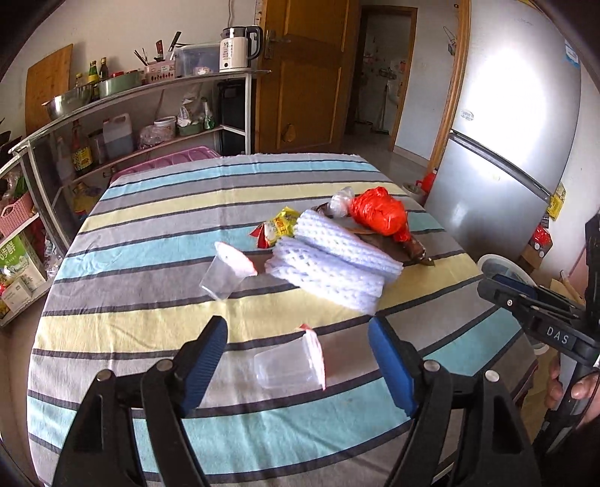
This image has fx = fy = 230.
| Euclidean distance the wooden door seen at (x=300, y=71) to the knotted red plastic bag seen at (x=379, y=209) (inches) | 51.3 |
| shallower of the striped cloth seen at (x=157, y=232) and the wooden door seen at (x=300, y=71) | striped cloth |
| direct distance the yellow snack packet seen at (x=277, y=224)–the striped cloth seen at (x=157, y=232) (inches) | 6.2 |
